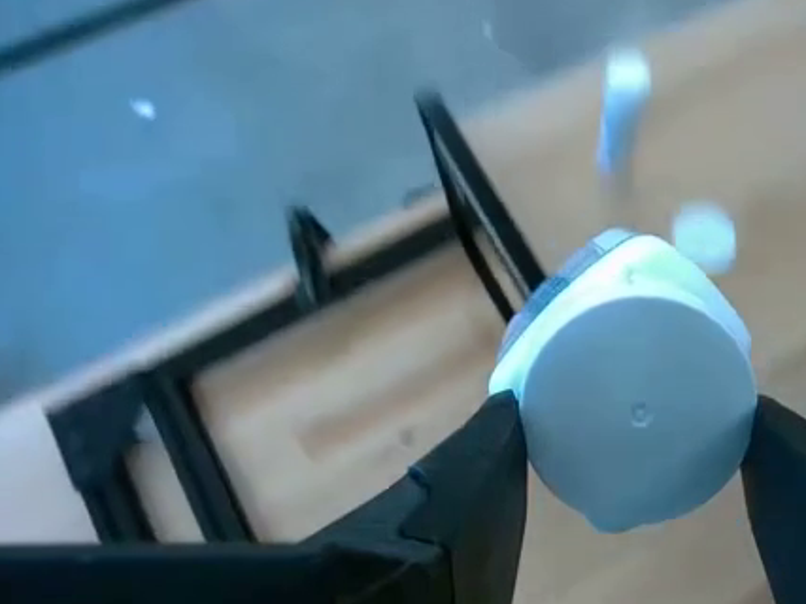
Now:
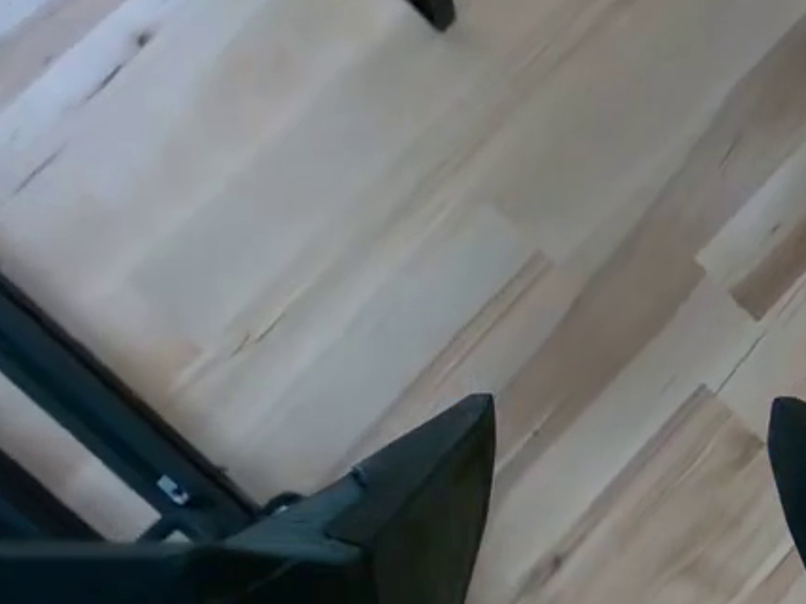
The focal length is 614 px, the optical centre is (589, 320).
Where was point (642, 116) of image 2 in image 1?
[719, 571]
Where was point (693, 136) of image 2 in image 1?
[751, 594]
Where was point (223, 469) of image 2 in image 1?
out of view
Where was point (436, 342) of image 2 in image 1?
out of view
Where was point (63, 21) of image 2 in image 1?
[371, 419]
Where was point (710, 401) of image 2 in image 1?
out of view
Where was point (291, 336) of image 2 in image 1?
out of view
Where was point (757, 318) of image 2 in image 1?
out of view
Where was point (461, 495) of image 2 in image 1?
on the gripper
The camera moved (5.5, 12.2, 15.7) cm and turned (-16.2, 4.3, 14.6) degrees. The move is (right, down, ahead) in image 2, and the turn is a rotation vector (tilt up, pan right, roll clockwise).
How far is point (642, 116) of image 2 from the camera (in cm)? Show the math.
In image 1: (719, 571)
Lens distortion: small
With the camera's turn undone = (719, 571) rotated by (16.2, -4.3, -14.6) degrees = (698, 353)
Disparity in y = 353 - 116 = 237 px
Pixels from centre = 353 - 320 = 33 px
Depth = (focal length · move down - pixels from centre · move ahead) / disparity = (614 · 12.2 - 33 · 15.7) / 237 = (7490.8 - 518.1) / 237 = 6972.7 / 237 = 29.4 cm
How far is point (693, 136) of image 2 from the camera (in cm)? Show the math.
In image 1: (751, 594)
Lens distortion: small
With the camera's turn undone = (751, 594) rotated by (16.2, -4.3, -14.6) degrees = (730, 365)
Disparity in y = 365 - 136 = 229 px
Pixels from centre = 365 - 320 = 45 px
Depth = (focal length · move down - pixels from centre · move ahead) / disparity = (614 · 12.2 - 45 · 15.7) / 229 = (7490.8 - 706.5) / 229 = 6784.3 / 229 = 29.6 cm
